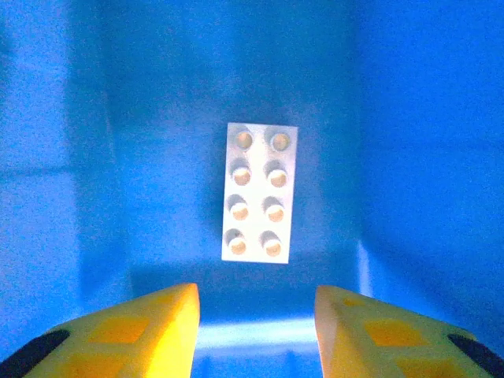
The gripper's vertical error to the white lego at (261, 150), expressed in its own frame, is 2.6 centimetres up.
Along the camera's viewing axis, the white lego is 13.7 centimetres out.
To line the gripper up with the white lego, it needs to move 0.2 centimetres right.
